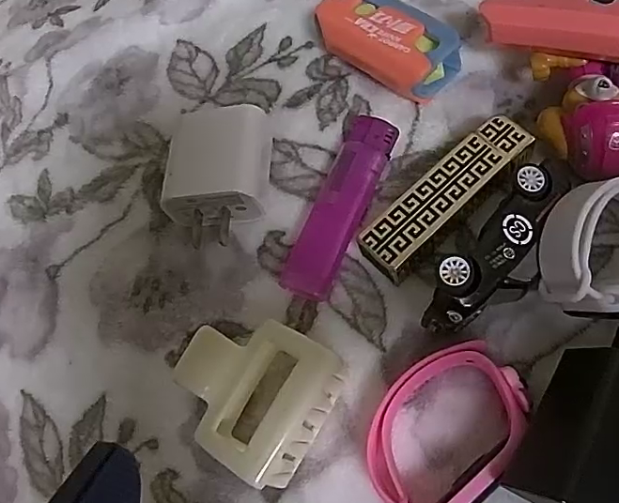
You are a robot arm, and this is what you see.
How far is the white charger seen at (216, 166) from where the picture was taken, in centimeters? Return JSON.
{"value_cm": 22.6}
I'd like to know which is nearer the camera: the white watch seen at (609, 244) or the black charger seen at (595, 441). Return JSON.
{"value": "black charger"}
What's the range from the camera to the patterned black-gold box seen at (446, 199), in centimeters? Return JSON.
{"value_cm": 21.0}
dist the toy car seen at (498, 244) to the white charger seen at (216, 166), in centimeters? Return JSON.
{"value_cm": 11.3}
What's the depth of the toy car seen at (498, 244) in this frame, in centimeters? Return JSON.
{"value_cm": 18.2}
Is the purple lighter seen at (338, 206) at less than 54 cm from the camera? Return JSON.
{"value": true}
